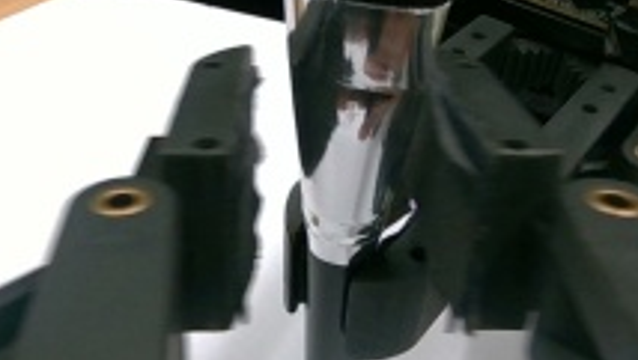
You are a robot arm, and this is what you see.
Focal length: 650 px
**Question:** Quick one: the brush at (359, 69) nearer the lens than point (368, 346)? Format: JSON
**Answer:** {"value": true}

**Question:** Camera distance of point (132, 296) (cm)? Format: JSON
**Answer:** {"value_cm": 6.1}

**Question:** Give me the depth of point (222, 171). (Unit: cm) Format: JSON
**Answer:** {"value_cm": 8.1}

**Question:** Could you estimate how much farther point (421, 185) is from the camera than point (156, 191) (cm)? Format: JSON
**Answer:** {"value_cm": 2.7}

